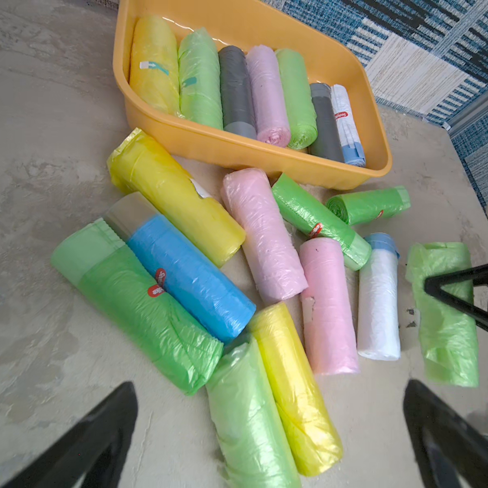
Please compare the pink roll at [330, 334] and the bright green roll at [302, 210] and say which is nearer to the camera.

the pink roll

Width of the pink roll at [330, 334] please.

48 mm

